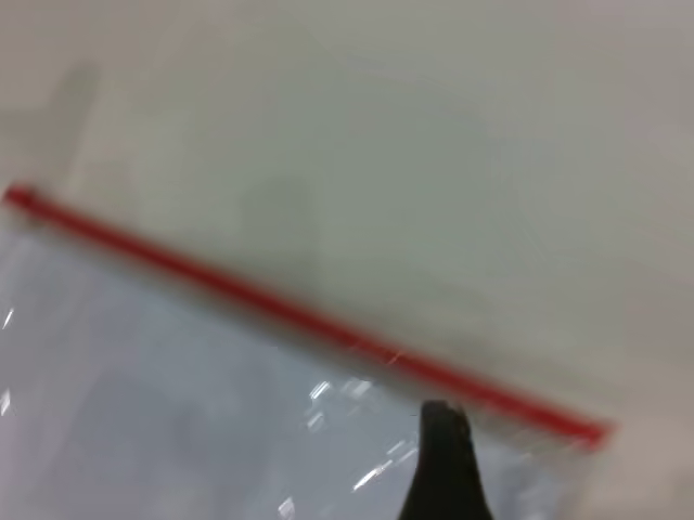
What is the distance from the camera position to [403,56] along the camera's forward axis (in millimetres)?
338

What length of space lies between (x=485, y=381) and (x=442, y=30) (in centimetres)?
18.0

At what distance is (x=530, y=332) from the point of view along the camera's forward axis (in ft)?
0.91

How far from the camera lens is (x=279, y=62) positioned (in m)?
0.36

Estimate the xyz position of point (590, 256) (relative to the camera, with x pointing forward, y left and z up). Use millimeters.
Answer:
(281, -105, 4)

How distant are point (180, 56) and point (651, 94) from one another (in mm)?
246

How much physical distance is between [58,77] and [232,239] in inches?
6.58

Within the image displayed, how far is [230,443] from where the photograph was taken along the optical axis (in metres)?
0.29

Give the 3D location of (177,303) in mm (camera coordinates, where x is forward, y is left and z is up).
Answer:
(320, 79, -19)

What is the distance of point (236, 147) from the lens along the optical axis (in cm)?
34.4

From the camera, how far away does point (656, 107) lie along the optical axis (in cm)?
29.5

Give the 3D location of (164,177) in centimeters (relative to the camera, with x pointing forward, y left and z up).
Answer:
(34.9, 9.3, 4.7)

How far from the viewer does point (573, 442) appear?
25.9cm

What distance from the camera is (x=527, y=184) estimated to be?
29.8 centimetres

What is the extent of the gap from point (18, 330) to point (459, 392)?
0.726 ft

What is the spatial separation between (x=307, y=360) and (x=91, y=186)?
161 mm

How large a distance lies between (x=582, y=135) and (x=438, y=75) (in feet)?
0.25

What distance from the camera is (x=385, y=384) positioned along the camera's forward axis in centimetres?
28.2
